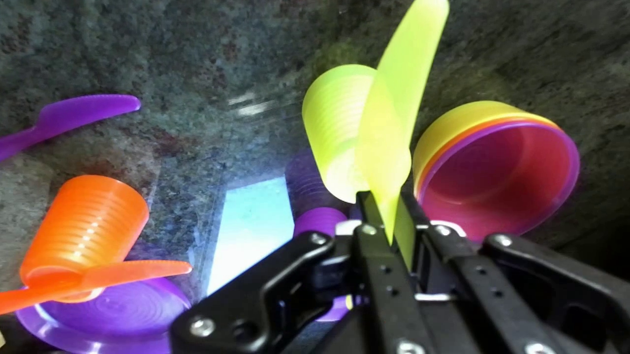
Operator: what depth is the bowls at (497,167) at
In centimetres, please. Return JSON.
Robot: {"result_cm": 32.0}
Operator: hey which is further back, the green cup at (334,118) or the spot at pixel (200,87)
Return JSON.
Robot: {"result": "spot at pixel (200,87)"}
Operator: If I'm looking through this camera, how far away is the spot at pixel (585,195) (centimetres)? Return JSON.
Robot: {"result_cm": 37.1}
